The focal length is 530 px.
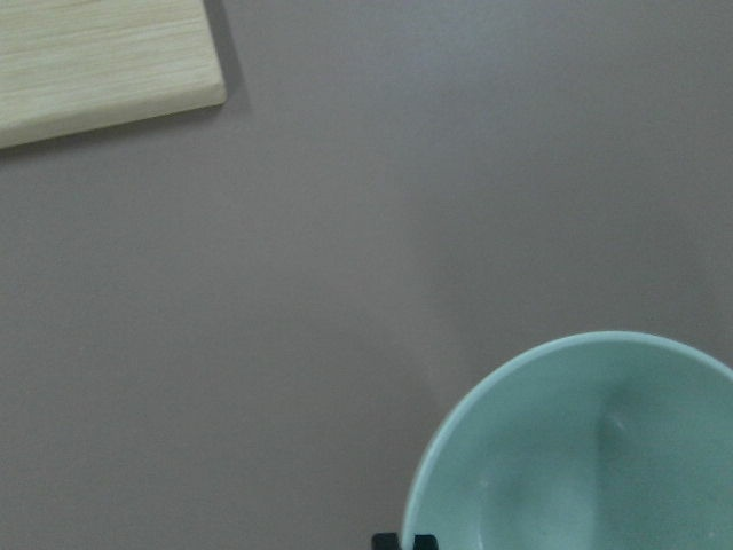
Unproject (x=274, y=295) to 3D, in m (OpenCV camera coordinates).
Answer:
(-0.048, 0.009, 0.275)

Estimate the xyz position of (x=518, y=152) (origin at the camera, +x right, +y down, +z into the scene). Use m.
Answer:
(0.090, -0.074, 0.316)

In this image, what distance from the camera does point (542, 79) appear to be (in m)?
0.331

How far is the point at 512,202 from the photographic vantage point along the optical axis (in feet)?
1.011

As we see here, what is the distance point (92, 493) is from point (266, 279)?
0.126 m

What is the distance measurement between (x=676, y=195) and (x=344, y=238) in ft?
0.682

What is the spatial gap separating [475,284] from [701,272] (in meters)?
0.141

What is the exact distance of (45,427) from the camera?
0.802 ft

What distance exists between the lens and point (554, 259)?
0.304 m

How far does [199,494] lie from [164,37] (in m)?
0.234

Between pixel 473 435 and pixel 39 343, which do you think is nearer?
pixel 473 435

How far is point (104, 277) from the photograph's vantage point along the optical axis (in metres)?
0.264

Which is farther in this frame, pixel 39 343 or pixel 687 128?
pixel 687 128

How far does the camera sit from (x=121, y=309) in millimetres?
262

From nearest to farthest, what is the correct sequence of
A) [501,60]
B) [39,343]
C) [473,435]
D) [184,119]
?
1. [473,435]
2. [39,343]
3. [184,119]
4. [501,60]

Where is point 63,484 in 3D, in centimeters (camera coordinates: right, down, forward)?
(-13.8, 9.3, 24.0)

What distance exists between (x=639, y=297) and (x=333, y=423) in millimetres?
189

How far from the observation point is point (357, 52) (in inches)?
12.43

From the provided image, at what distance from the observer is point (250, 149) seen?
29.1cm

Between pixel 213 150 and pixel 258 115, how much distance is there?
3.3 centimetres

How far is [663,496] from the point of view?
0.199 metres

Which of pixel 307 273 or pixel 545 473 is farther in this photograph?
pixel 307 273

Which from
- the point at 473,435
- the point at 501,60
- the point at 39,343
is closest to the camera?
the point at 473,435
